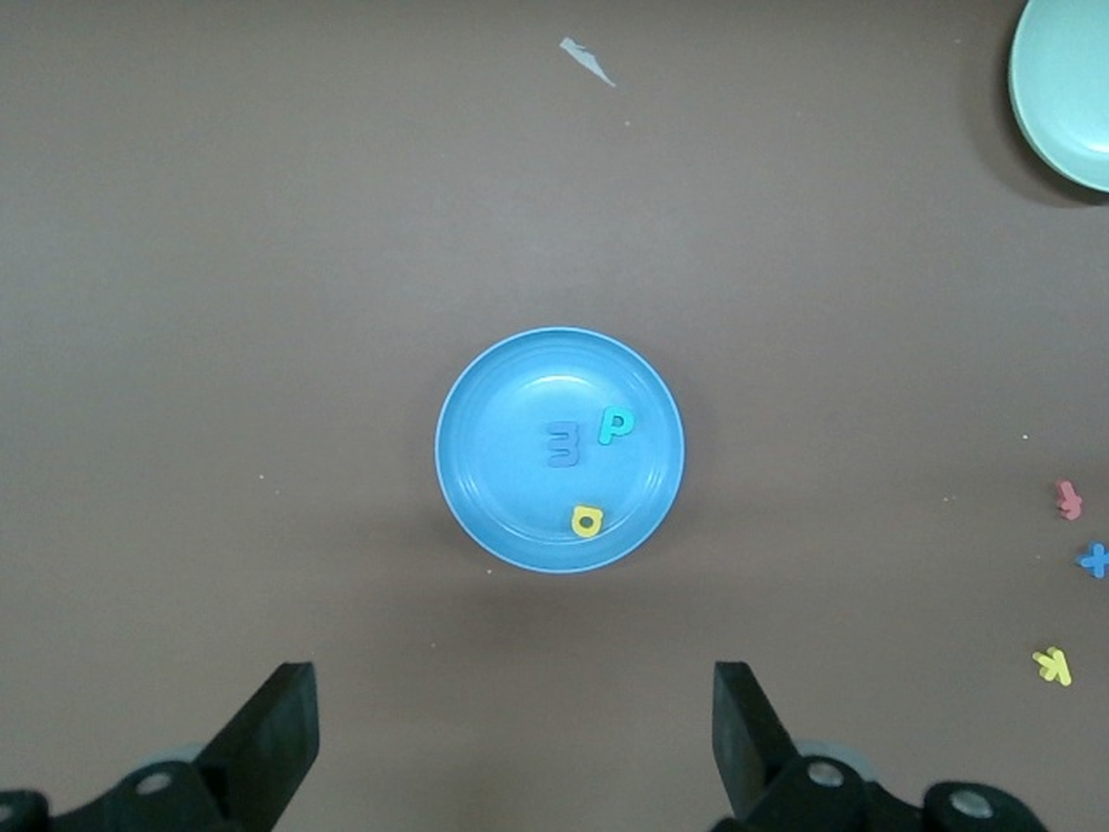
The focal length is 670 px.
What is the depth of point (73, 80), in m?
0.526
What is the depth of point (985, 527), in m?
0.566
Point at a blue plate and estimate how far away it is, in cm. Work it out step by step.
Location: (560, 442)
Edges: (437, 450), (683, 450)
Size in pixels = 683 - 437 = 246 px
True size ≈ 19.5 cm
Distance = focal length · true size / size in pixels = 670 · 19.5 / 246 = 53.1 cm
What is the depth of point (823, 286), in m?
0.546
